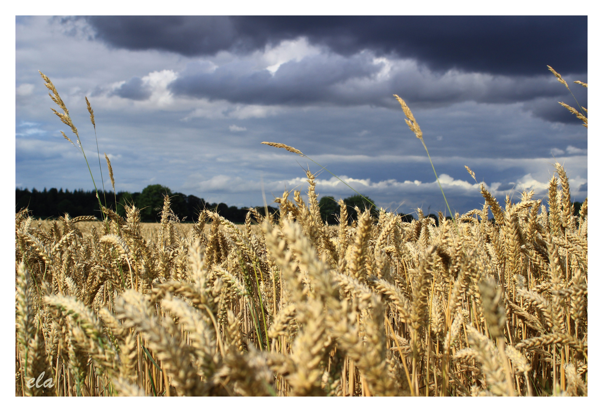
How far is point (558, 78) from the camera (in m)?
2.814
